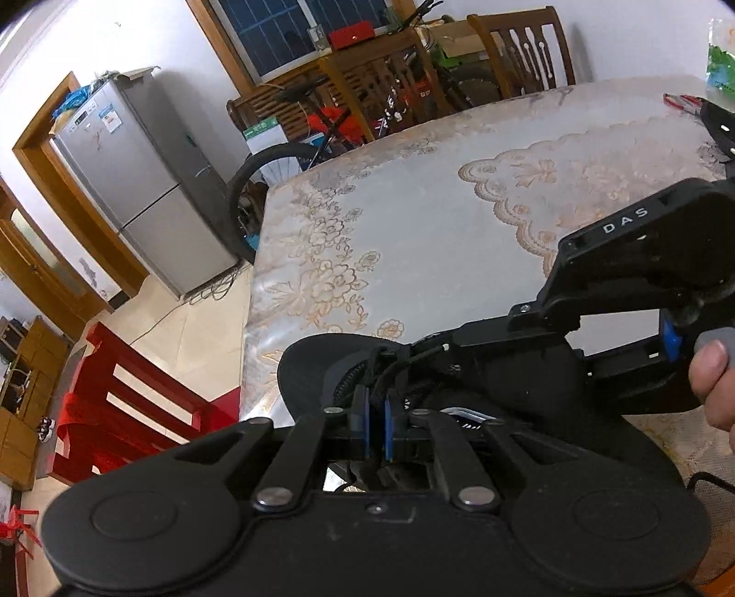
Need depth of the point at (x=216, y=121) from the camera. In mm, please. 1842 mm
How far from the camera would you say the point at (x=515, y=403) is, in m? 0.148 m
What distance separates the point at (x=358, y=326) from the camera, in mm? 337 mm
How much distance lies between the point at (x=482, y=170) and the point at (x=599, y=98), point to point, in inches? 16.0 in
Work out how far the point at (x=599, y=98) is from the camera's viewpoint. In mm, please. 499 mm
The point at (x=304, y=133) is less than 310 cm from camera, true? Yes
